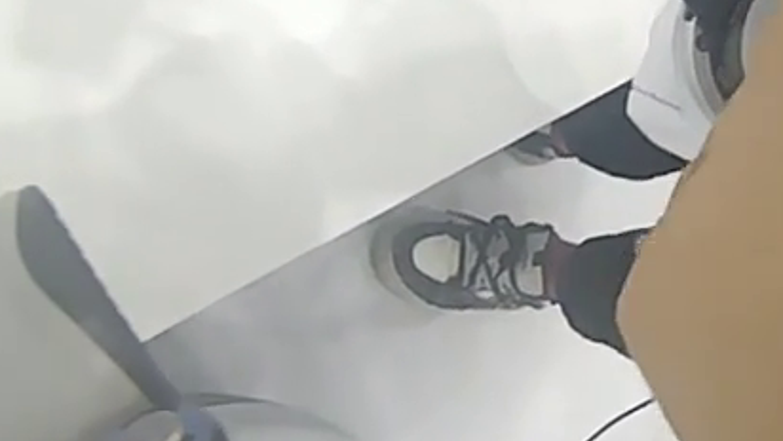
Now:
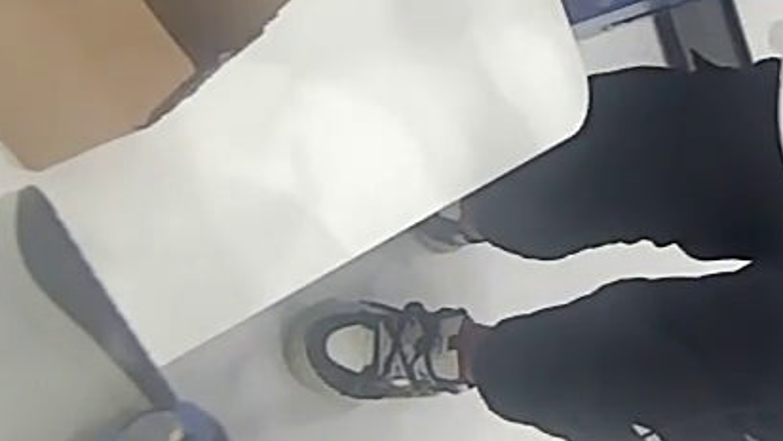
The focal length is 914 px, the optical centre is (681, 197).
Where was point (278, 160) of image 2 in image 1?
[348, 81]
